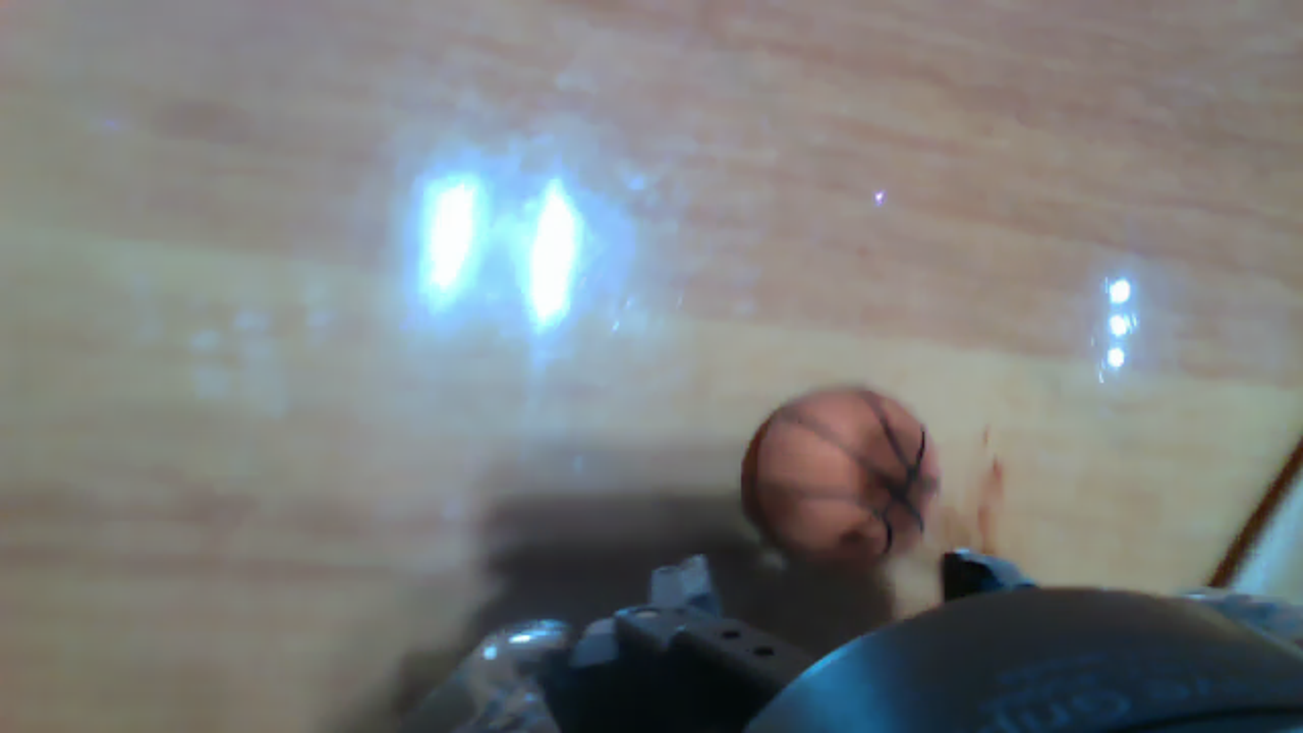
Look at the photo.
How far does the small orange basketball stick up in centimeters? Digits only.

5.8

